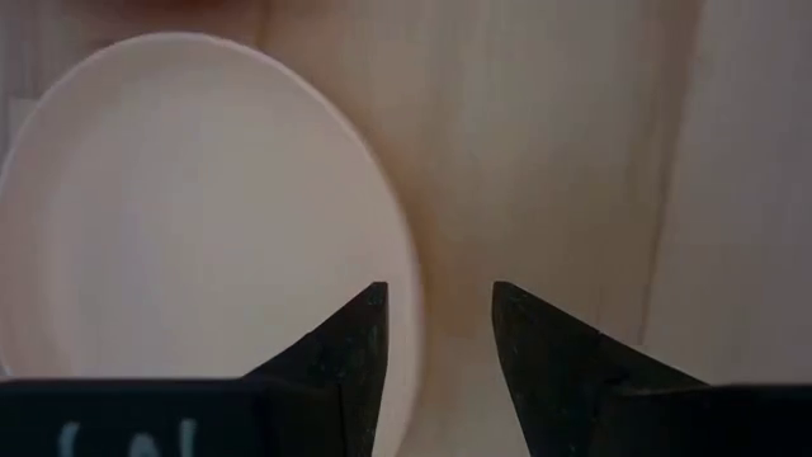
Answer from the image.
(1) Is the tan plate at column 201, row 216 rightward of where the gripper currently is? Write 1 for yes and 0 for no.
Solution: 0
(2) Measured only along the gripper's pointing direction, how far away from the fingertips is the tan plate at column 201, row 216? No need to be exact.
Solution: I'd say 5 cm.
